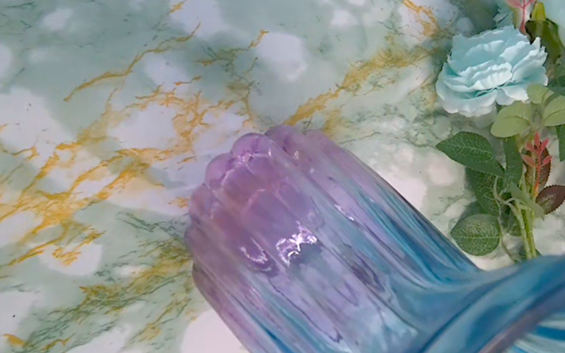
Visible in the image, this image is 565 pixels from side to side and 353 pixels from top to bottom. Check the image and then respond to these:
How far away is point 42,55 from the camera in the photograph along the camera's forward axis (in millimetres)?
260

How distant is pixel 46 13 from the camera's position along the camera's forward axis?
0.858 ft

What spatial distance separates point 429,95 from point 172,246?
0.658 feet

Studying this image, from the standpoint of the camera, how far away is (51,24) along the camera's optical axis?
0.262 m

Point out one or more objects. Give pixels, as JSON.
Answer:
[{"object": "purple vase", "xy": [301, 245]}]

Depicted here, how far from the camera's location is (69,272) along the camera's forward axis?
0.259 m

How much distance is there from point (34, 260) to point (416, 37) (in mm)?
269

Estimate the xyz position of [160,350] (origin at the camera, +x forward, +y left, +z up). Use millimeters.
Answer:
(270, 65, -91)

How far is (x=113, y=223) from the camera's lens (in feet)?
0.872

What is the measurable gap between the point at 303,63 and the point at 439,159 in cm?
12.0

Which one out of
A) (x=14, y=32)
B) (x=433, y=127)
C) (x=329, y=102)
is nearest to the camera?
(x=14, y=32)

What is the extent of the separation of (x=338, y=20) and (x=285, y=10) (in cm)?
3.7

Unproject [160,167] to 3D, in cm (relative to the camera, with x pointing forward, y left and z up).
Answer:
(27.5, 6.5, 0.5)

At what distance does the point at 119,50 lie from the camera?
27.1 cm

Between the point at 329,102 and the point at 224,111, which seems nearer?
the point at 224,111

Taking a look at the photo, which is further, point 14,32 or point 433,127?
point 433,127

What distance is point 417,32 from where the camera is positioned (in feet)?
1.090

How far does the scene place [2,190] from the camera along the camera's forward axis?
9.91 inches
